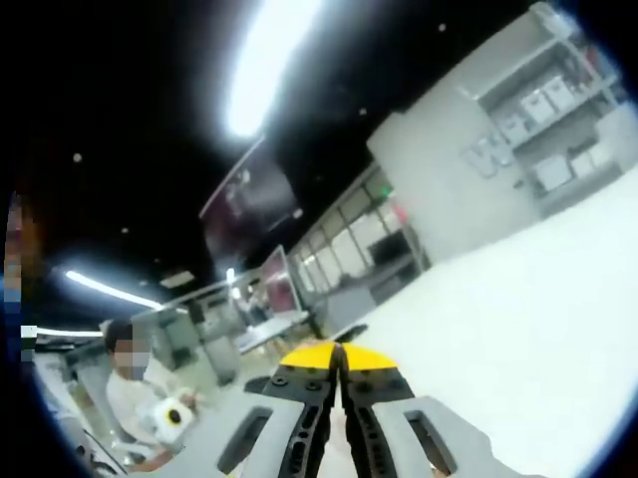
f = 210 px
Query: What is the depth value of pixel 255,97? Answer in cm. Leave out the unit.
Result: 126.2
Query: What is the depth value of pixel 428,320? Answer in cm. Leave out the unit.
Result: 48.4
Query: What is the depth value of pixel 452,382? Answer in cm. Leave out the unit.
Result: 21.7
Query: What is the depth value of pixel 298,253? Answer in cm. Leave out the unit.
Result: 612.0
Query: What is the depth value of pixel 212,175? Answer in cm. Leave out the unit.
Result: 228.2
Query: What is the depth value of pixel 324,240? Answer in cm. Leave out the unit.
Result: 529.6
